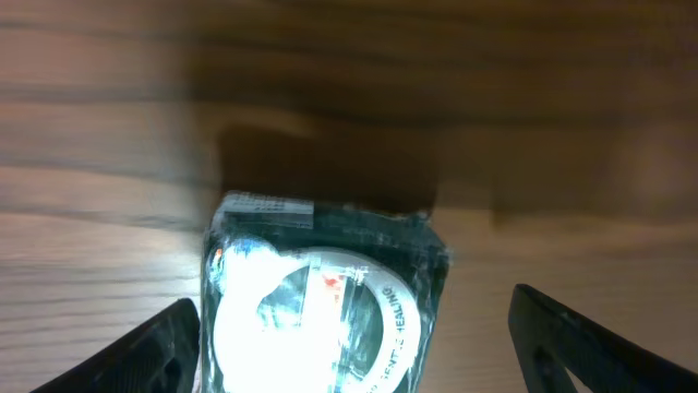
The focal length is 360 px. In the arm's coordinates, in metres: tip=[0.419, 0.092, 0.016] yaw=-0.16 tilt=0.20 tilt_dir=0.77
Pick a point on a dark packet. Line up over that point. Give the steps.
Dark packet: pixel (326, 285)
Spot straight below the gripper: (345, 325)
Offset right in the picture ~ -0.005 m
Offset up in the picture ~ 0.018 m
Picture right, in the arm's axes = (cos(yaw), sin(yaw)) = (cos(-0.16), sin(-0.16)) = (0.987, -0.159)
Picture up, in the arm's axes = (-sin(yaw), cos(yaw)) = (0.159, 0.987)
Move = offset right * picture right + offset up * picture up = -0.005 * (0.987, -0.159) + 0.018 * (0.159, 0.987) = (-0.002, 0.019) m
New position = tip + move = (0.419, 0.092) + (-0.002, 0.019) = (0.417, 0.111) m
Length of the move = sqrt((-0.002)**2 + 0.019**2) = 0.019 m
Lined up before the move (within 0.02 m)? 0.019 < 0.02, so yes
